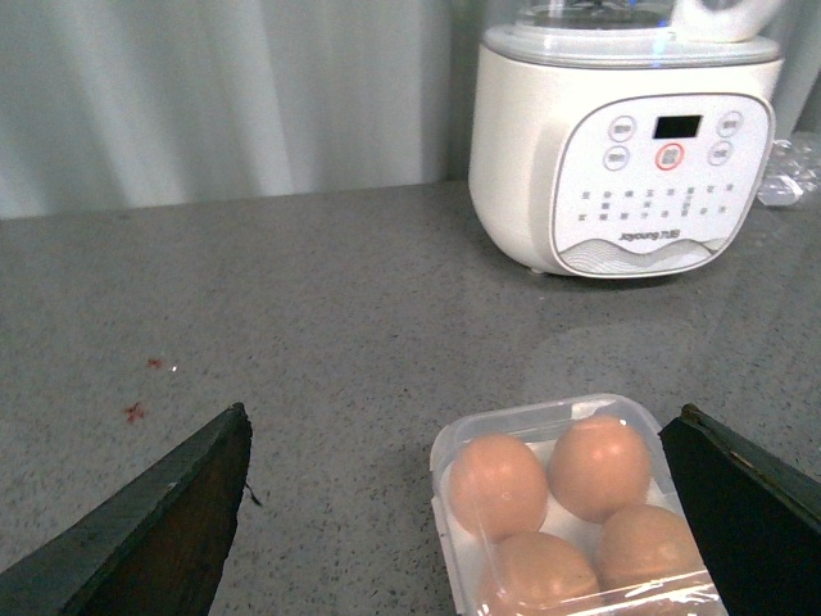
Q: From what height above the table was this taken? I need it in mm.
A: The camera is at 216 mm.
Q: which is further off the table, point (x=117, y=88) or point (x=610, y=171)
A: It's point (x=117, y=88).
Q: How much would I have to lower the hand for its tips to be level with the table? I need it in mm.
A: The drop is 143 mm.
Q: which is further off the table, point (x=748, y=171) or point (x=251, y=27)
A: Point (x=251, y=27) is higher.
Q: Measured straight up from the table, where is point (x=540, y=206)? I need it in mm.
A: Its height is 79 mm.
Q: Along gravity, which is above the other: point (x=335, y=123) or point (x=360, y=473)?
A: Point (x=335, y=123) is higher.
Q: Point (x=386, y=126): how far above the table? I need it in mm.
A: It's 87 mm up.
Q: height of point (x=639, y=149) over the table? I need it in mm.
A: It's 119 mm up.
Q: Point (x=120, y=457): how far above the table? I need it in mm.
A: Its height is 0 mm.
